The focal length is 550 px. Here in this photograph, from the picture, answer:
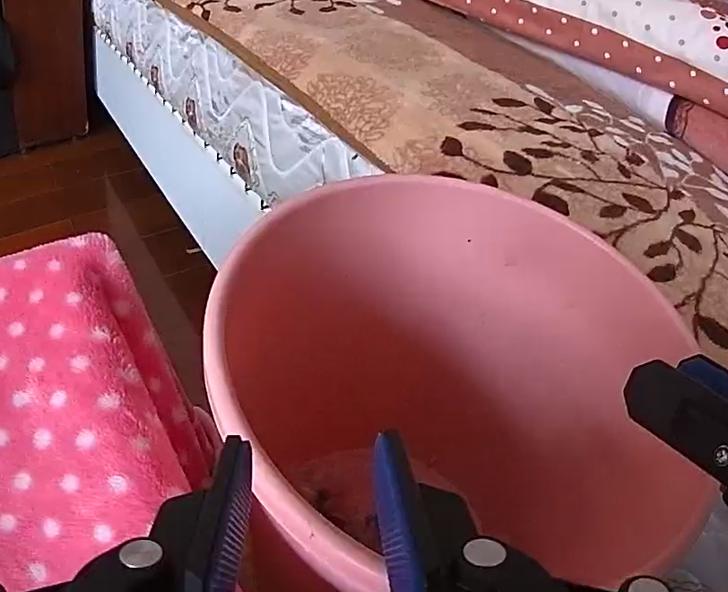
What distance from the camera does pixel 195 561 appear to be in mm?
75

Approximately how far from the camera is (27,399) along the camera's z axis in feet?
0.573

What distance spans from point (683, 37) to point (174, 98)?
0.657 m

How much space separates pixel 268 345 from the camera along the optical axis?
23.7cm

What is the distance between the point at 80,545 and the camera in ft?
0.472

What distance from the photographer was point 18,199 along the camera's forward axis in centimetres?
97.7

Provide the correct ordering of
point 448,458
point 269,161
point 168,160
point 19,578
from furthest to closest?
1. point 168,160
2. point 269,161
3. point 448,458
4. point 19,578

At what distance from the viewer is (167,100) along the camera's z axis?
76.5 cm

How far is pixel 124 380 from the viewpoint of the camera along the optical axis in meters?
0.191

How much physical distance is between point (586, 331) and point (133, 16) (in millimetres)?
879

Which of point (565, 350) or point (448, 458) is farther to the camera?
point (448, 458)

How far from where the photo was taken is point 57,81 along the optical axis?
1.026m

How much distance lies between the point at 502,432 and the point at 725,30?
406mm

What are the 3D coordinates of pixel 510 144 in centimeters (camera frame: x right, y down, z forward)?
(10.9, -11.0, 38.5)

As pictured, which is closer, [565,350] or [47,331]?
[47,331]

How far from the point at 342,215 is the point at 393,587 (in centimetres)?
20.1

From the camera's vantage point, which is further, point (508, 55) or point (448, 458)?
point (508, 55)

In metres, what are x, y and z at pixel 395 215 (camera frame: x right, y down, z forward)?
(0.017, -0.042, 0.285)

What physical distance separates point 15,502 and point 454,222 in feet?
0.810

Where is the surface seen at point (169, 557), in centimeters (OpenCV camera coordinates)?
(-3.0, 4.2, 7.7)

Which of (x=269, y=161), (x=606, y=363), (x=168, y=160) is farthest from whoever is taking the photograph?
(x=168, y=160)

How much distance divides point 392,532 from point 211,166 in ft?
2.255

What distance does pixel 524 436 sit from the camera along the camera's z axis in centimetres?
33.7
